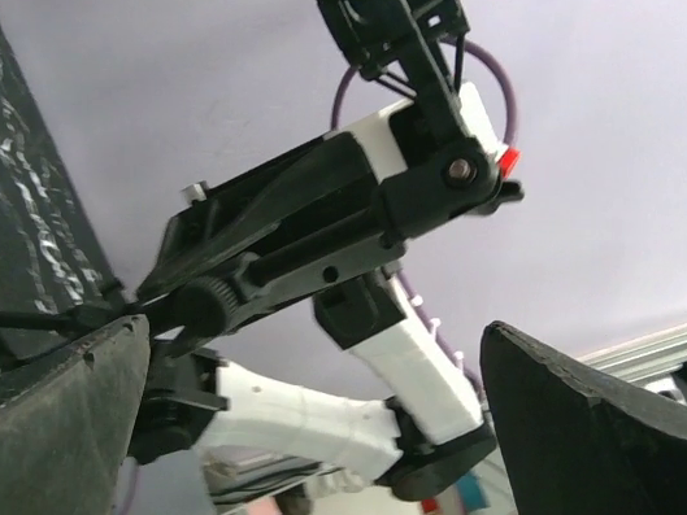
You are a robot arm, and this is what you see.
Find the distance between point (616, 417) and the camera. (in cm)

8.6 centimetres

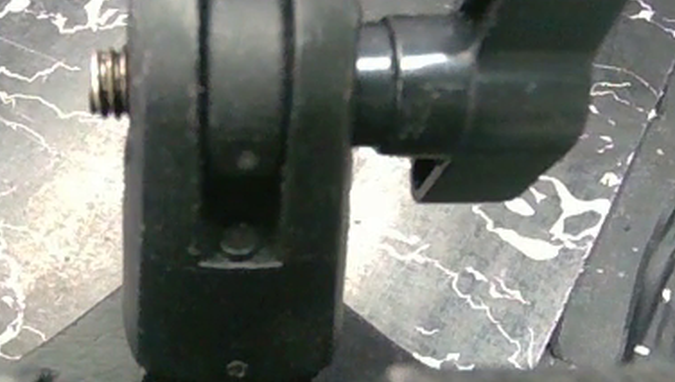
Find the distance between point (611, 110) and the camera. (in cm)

37.0 centimetres

